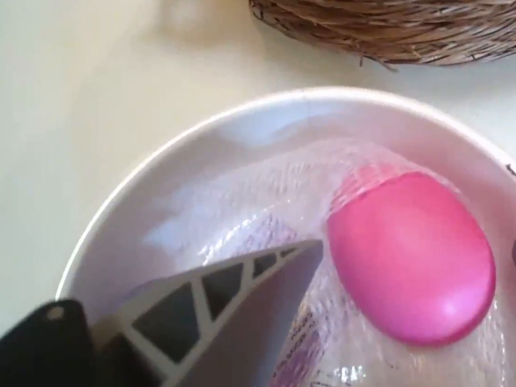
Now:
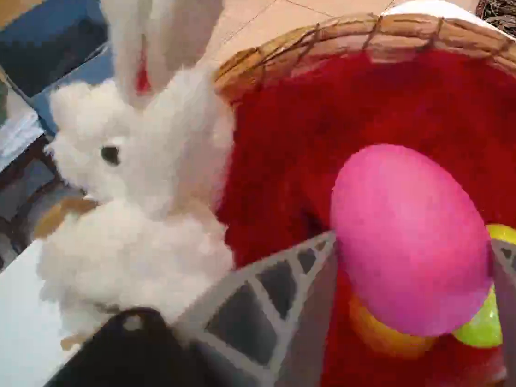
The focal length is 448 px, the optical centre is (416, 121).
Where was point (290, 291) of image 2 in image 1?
on the gripper
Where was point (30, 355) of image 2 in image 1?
out of view
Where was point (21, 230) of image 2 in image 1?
hidden
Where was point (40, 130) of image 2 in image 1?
hidden
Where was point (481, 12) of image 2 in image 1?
out of view
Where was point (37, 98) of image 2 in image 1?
out of view
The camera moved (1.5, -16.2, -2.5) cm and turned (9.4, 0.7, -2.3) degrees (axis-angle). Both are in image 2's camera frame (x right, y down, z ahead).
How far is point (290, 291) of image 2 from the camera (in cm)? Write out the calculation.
Match in image 1: it moves with the camera, so can't triangulate
Depth ~ 9.9 cm
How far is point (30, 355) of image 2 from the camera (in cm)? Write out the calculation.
Match in image 1: out of view, so can't triangulate
Depth ~ 22.9 cm
